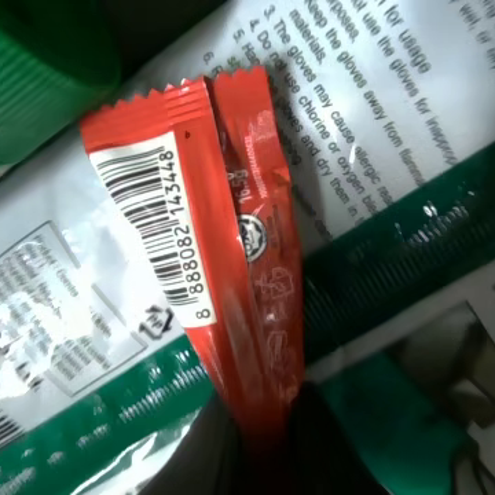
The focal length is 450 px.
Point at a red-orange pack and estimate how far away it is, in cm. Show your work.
Location: (191, 169)
Endpoints: (170, 87), (251, 445)
Apparent size = sqrt((251 - 170)^2 + (445 - 87)^2) = 367 px
Real size ≈ 6.3 cm
Distance = focal length * real size / apparent size = 450 * 6.3 / 367 = 7.7 cm
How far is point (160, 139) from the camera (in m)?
0.076
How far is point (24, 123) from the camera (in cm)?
6.5
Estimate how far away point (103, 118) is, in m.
0.077
